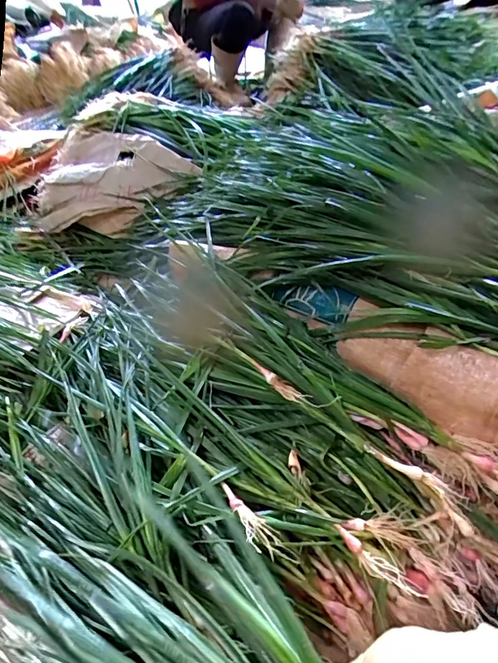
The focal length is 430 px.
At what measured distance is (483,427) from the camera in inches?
17.87

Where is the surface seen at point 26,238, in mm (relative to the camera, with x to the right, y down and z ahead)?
(-532, -223, 1021)

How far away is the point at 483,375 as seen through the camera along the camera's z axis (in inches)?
17.61

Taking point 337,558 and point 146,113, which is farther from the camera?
point 146,113

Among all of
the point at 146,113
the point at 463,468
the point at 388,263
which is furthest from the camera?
the point at 146,113

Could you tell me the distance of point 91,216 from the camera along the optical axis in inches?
37.54

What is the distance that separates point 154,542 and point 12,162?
114.1 centimetres

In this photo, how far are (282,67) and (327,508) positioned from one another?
5.694 feet

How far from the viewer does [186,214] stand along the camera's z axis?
75.6cm

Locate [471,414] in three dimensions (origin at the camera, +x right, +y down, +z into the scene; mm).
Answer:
(239, 90, 458)

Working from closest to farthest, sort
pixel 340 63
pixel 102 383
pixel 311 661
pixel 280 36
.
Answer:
pixel 311 661
pixel 102 383
pixel 340 63
pixel 280 36

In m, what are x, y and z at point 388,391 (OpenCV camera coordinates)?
(0.159, 0.068, 0.483)

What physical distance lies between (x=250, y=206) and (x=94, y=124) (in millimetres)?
667

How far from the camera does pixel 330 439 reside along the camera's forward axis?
49.3 centimetres

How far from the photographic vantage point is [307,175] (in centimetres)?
58.1

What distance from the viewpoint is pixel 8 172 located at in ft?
3.76

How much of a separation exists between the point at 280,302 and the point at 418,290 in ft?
0.57

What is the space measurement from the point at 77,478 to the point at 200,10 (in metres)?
2.07

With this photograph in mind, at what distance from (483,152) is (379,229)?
8.67 inches

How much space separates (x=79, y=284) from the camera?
877mm

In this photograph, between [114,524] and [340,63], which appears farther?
[340,63]

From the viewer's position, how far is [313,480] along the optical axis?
469 mm

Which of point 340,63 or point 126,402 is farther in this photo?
point 340,63
